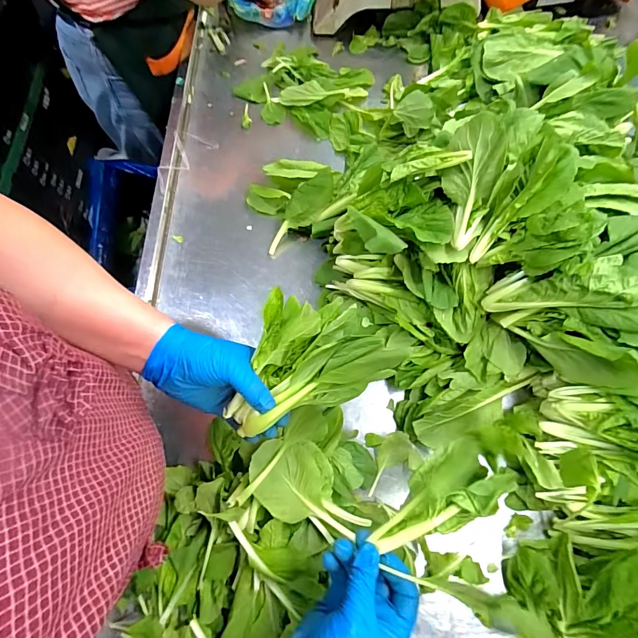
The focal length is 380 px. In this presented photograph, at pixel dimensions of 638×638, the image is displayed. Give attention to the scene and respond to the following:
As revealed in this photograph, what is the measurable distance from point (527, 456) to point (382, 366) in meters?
0.257

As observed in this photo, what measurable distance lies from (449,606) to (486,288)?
1.234 feet

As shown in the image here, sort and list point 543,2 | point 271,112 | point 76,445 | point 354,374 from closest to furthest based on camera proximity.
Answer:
point 76,445
point 354,374
point 271,112
point 543,2

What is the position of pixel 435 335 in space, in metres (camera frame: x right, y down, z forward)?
(0.153, 0.022, 0.496)

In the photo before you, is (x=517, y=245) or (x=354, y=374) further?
(x=517, y=245)

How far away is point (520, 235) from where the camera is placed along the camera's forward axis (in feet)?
1.315

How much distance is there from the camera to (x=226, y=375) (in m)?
0.357

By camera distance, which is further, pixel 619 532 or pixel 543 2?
pixel 543 2

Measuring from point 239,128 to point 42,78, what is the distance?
3.471ft

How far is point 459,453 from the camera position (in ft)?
1.198

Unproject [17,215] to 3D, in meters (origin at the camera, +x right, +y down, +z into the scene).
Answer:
(-0.260, -0.089, 0.324)

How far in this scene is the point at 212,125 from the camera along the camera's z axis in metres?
0.670

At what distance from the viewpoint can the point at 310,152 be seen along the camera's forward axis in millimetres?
650

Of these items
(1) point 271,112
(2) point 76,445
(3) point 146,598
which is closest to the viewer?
(2) point 76,445

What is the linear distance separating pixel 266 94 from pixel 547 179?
0.512 metres

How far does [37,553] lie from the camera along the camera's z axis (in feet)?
0.705

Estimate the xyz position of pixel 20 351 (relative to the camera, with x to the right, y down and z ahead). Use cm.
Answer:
(-18.4, 2.0, 23.2)

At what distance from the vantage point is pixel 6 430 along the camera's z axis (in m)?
0.211

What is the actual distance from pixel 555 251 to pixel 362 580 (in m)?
0.353

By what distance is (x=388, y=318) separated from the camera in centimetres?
51.0

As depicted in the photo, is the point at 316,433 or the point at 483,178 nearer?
the point at 483,178

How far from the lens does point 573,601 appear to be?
1.253ft

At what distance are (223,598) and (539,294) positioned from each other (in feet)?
1.600
